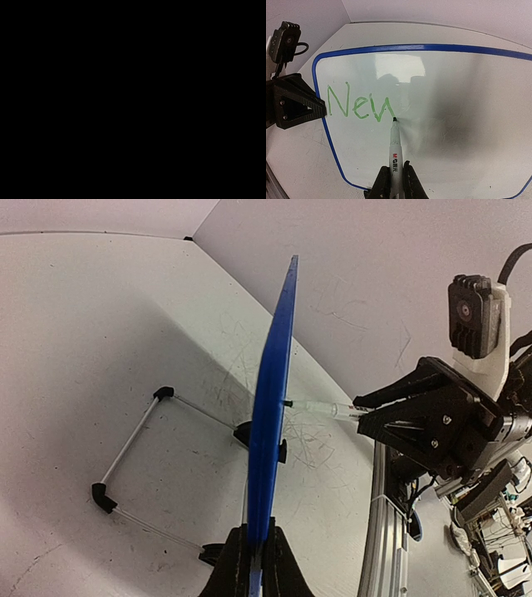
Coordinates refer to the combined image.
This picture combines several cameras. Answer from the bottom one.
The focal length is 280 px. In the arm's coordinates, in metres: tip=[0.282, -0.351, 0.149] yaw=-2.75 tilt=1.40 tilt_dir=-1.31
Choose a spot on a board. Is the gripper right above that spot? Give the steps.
Board: pixel (274, 389)
Where the gripper would land: (138, 584)
Offset right in the picture ~ -0.035 m (as if seen from straight overhead; perspective puts the point's pixel right of the landing spot)
Offset up in the picture ~ 0.008 m
Picture right, in the arm's axes = (cos(yaw), sin(yaw)) = (cos(-2.75), sin(-2.75)) = (-0.924, -0.382)
Picture up, in the arm's axes = (-sin(yaw), cos(yaw)) = (0.382, -0.924)
Move = offset right * picture right + offset up * picture up = -0.035 * (-0.924, -0.382) + 0.008 * (0.382, -0.924) = (0.035, 0.006) m
Target = tip + move = (0.282, -0.351) + (0.035, 0.006) = (0.317, -0.345) m
Length of the move = sqrt(0.035**2 + 0.006**2) = 0.036 m
Lined up (within 0.02 m)? 0.036 >= 0.02, so no
